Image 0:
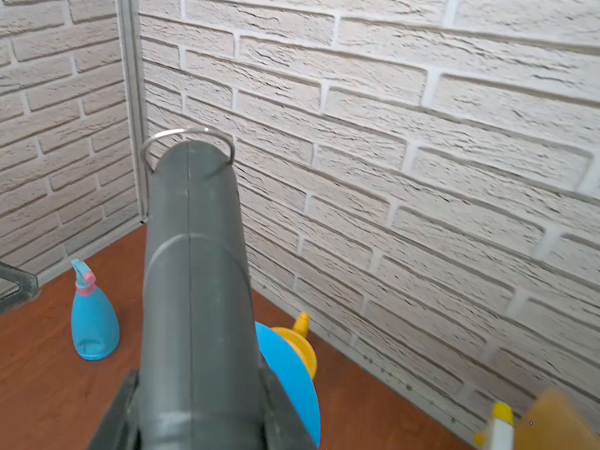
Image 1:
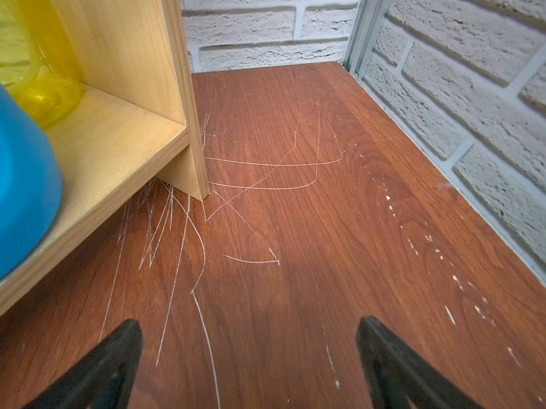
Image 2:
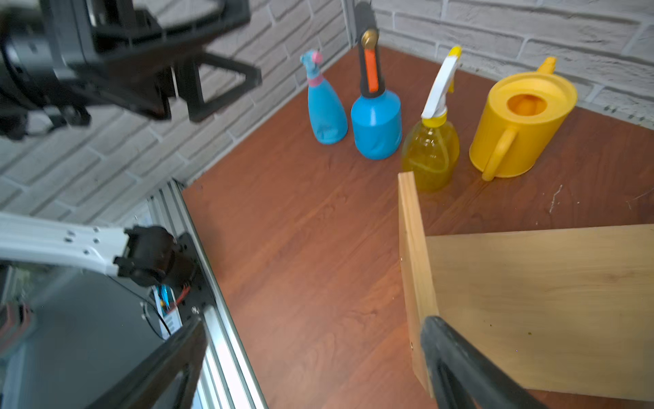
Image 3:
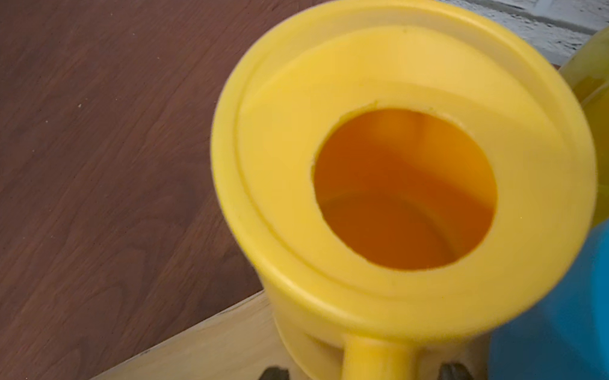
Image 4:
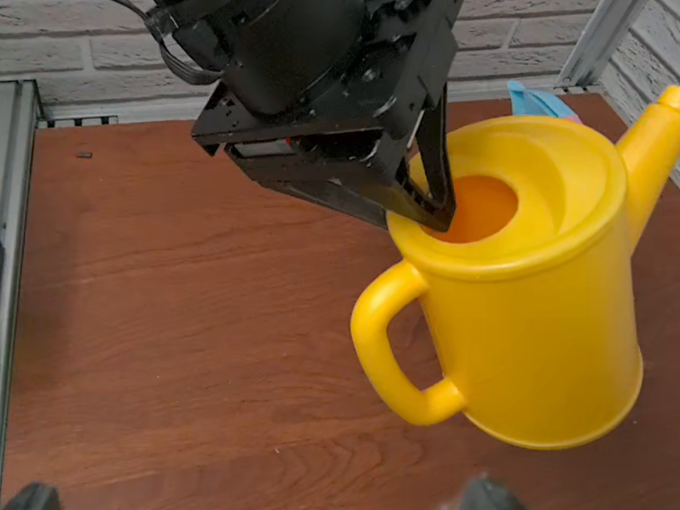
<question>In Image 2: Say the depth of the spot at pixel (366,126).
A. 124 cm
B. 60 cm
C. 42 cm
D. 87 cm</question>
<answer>C.</answer>
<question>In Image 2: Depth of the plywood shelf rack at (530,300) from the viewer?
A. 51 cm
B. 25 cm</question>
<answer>B.</answer>
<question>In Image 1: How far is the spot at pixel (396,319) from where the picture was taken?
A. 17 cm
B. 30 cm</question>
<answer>A.</answer>
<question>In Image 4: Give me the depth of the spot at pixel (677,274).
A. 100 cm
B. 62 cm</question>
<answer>B.</answer>
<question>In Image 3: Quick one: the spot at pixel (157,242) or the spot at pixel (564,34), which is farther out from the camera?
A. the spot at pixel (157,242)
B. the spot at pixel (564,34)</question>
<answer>B.</answer>
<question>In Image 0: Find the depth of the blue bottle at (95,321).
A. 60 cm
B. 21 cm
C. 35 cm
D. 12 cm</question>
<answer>A.</answer>
